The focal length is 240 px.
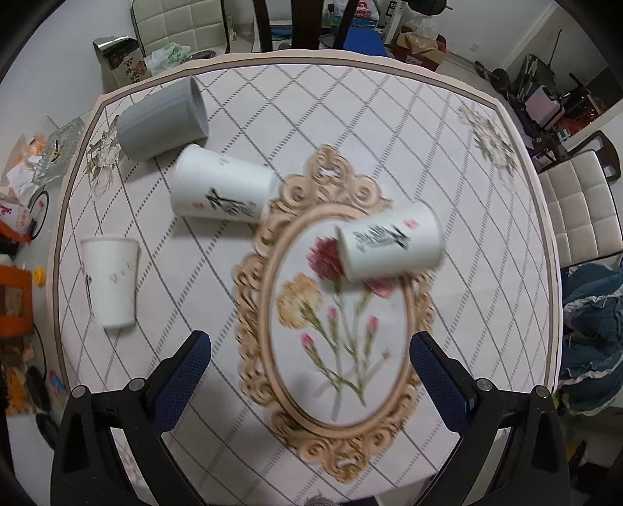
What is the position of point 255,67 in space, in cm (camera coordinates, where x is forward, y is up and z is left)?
(28.2, 31.7, 8.8)

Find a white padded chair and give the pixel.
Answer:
(580, 210)

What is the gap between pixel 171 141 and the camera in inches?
8.45

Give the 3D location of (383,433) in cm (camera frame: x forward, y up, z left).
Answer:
(21.9, -19.6, -8.6)

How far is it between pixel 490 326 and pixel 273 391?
0.940ft

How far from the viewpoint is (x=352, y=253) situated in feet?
0.64

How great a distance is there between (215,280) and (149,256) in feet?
0.29

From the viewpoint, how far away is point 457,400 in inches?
2.45

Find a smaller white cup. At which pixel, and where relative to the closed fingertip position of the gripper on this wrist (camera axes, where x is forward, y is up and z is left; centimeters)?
(393,241), offset (6.0, 5.5, -6.8)

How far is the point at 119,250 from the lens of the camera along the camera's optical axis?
0.588 ft

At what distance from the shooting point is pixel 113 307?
17.4 centimetres

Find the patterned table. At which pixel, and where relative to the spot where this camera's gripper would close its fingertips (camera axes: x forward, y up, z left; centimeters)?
(389, 117), offset (15.5, 24.8, -11.4)

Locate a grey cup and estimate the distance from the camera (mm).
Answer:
(164, 117), 184 mm

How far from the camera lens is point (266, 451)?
0.21 metres

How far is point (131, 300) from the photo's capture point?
198 mm

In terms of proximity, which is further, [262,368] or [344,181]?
[344,181]

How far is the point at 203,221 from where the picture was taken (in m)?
0.24

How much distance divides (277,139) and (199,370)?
0.855 ft

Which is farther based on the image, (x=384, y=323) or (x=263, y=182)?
(x=384, y=323)

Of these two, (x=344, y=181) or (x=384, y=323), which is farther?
(x=344, y=181)

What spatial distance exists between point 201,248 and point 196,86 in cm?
20.9

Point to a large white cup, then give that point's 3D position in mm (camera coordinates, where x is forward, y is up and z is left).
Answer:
[222,191], at (188, 62, 74)
